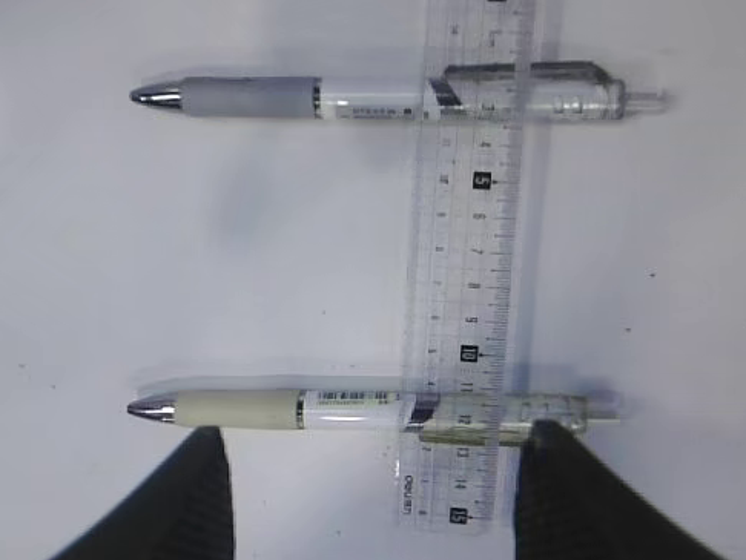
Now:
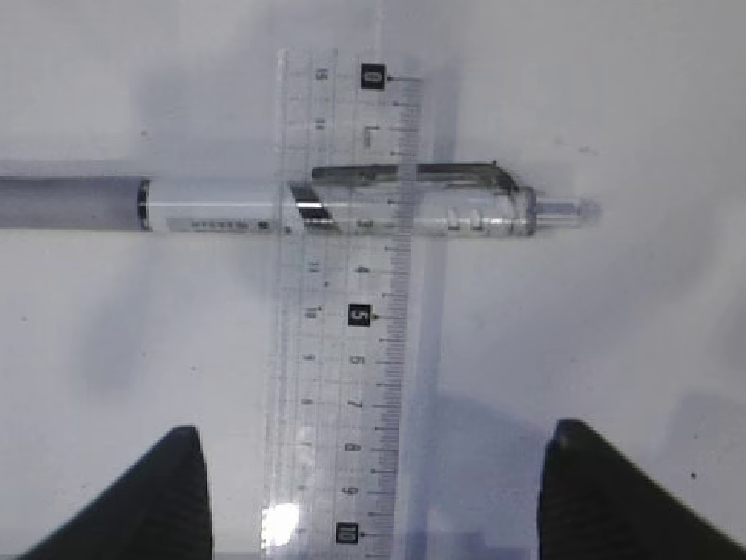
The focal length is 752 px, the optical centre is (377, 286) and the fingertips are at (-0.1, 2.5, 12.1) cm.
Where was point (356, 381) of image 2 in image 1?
[479, 233]
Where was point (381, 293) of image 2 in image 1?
[499, 163]
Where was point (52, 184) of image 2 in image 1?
[249, 82]
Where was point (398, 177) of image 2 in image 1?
[515, 71]
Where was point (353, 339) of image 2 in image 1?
[477, 200]
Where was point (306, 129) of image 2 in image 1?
[443, 35]
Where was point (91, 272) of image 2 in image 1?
[272, 152]
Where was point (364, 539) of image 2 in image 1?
[482, 358]
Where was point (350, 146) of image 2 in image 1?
[478, 48]
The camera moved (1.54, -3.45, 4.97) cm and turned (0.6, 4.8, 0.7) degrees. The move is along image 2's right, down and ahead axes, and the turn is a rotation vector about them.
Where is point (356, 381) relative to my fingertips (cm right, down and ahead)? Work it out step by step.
In image 1: (479, 233)
Lens distortion: small
Corrected for the turn = (479, 233) rotated by (-0.6, -4.8, -0.7) degrees = (415, 240)
Disparity in y = 240 − 381 = -141 px
Pixels from centre = 240 − 286 = -46 px
Depth = (focal length × move down − pixels from centre × move ahead) ÷ disparity = (752 × (-3.45) − (-46) × 4.97) ÷ (-141) = (-2594.4 − (-228.62)) ÷ (-141) = -2365.78 ÷ (-141) = 16.8 cm
Right of the camera = (x − centre x) × depth ÷ focal length = (356 − 377) × 16.8 ÷ 752 = -0.5 cm
Down from the camera = (y − centre y) × depth ÷ focal length = (381 − 286) × 16.8 ÷ 752 = 2.1 cm
From the fingertips = (right, down, depth) − fingertips = (-0.5, 2.1, 16.8) − (-0.1, 2.5, 12.1) = (-0.4, -0.4, 4.7) cm
Between the fingers? no
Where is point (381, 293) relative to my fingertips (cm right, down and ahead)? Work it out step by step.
In image 1: (499, 163)
Lens distortion: small
Corrected for the turn = (499, 163) rotated by (-0.6, -4.8, -0.7) degrees = (433, 171)
Disparity in y = 171 − 293 = -122 px
Pixels from centre = 171 − 286 = -115 px
Depth = (focal length × move down − pixels from centre × move ahead) ÷ disparity = (752 × (-3.45) − (-115) × 4.97) ÷ (-122) = (-2594.4 − (-571.55)) ÷ (-122) = -2022.85 ÷ (-122) = 16.6 cm
Right of the camera = (x − centre x) × depth ÷ focal length = (381 − 377) × 16.6 ÷ 752 = 0.1 cm
Down from the camera = (y − centre y) × depth ÷ focal length = (293 − 286) × 16.6 ÷ 752 = 0.2 cm
From the fingertips = (right, down, depth) − fingertips = (0.1, 0.2, 16.6) − (-0.1, 2.5, 12.1) = (0.2, -2.3, 4.5) cm
Between the fingers? no
